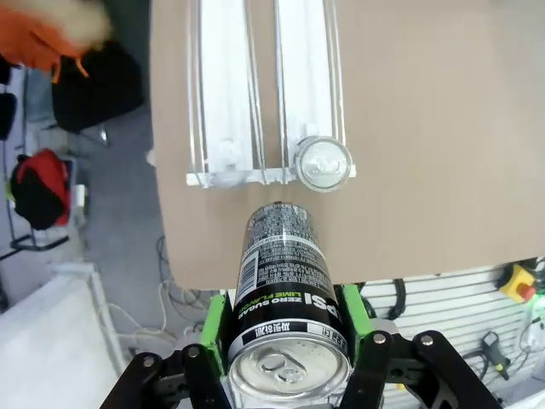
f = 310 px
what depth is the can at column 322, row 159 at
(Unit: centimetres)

Estimated at 30.1 centimetres.

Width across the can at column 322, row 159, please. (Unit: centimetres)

It measures about 5.8 centimetres.

